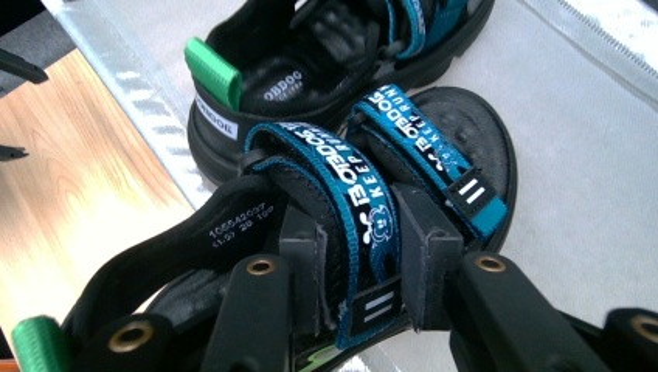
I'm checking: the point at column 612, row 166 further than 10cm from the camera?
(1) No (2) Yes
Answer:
2
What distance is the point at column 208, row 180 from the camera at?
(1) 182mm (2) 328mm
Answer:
1
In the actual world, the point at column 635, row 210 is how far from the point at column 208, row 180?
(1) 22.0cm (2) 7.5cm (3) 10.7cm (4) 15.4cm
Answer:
1
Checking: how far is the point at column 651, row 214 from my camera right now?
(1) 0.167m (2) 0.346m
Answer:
1
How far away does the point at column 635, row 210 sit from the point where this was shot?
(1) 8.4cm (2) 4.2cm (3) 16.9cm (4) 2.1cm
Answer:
3
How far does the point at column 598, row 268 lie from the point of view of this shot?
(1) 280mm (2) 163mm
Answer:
2
